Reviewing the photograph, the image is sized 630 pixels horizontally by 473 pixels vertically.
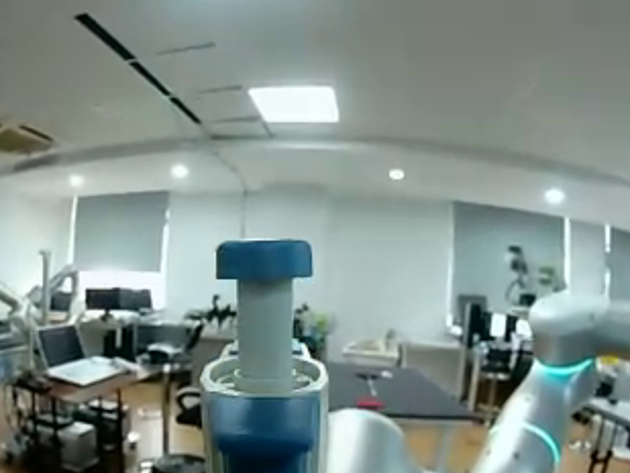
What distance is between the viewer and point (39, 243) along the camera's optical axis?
520.8 centimetres

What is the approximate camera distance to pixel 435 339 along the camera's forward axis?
5147 mm

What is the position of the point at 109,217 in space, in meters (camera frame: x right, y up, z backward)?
(-2.860, 0.378, -5.645)

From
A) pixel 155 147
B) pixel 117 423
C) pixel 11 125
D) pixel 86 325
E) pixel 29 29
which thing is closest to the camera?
pixel 29 29

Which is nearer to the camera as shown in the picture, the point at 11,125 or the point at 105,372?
the point at 105,372

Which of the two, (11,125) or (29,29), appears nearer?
(29,29)

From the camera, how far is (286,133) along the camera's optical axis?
3.879 metres

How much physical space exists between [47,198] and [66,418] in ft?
13.986

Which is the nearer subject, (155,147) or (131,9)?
(131,9)

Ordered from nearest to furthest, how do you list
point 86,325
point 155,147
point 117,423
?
point 117,423, point 155,147, point 86,325

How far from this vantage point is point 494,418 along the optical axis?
13.439 feet

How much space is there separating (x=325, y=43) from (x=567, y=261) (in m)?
4.587

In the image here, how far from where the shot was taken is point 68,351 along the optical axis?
201.1cm

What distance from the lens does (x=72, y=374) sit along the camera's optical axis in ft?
6.016

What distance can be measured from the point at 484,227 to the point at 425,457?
10.704 ft

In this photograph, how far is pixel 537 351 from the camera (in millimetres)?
554

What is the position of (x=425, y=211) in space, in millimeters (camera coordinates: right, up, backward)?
(1390, 360, -5399)

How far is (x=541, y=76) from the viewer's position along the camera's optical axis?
228.6 cm

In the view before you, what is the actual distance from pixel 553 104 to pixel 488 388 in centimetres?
315.5

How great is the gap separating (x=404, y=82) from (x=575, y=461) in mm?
3344

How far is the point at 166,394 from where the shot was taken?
251.4cm

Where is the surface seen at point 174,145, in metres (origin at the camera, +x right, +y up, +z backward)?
(-1.312, 0.921, -3.984)

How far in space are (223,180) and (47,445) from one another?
3790 mm
